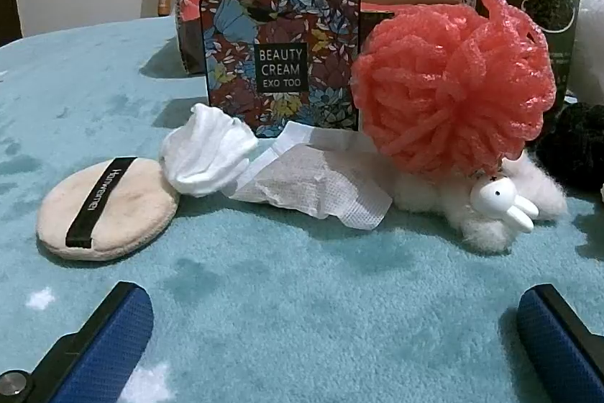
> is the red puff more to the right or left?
right
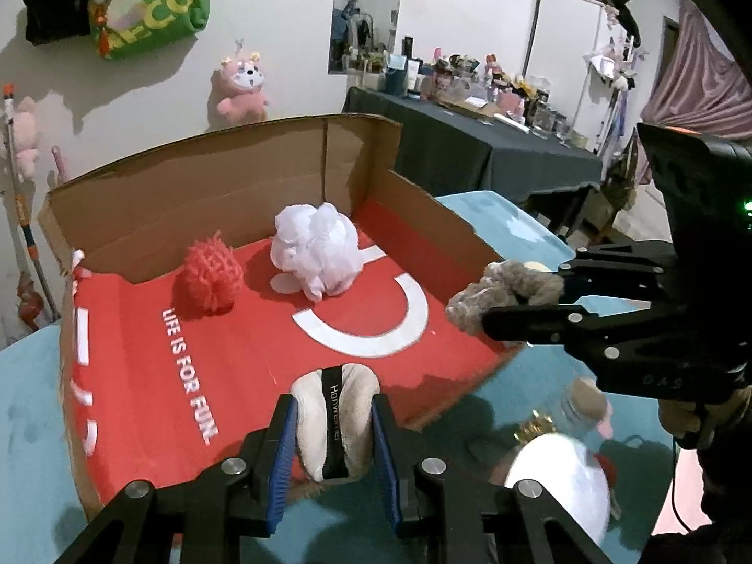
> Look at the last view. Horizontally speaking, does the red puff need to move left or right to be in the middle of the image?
right
